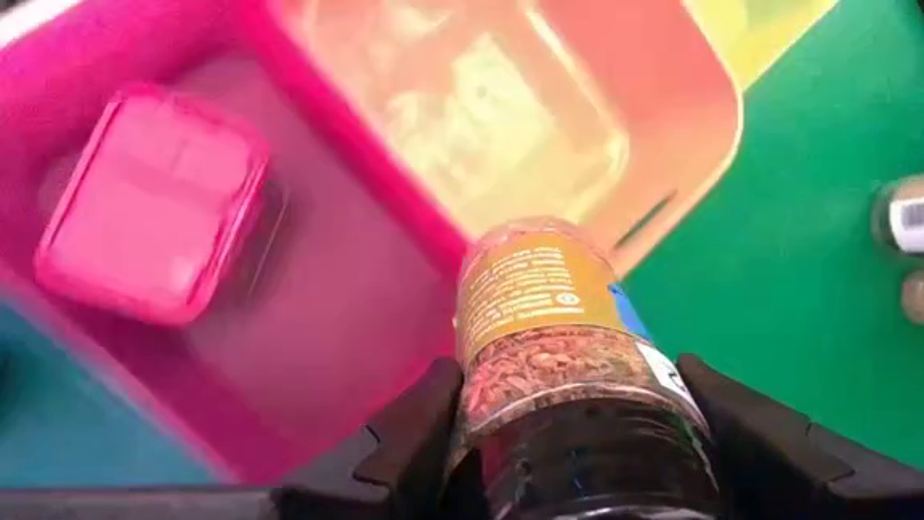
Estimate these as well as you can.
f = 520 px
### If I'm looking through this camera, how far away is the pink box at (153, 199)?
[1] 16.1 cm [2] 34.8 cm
1

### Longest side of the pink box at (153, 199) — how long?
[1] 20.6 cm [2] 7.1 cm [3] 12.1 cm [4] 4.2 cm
2

